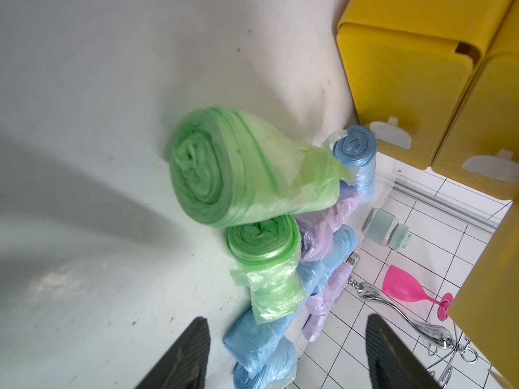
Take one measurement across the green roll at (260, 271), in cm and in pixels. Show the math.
Real size ~ 4.2 cm
Edge pixels: (233, 278), (298, 263)
Apparent size = sqrt((298 - 233)**2 + (278 - 263)**2) = 67 px
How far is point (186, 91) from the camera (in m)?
0.08
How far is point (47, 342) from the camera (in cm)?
7.8
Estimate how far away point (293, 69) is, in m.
0.12
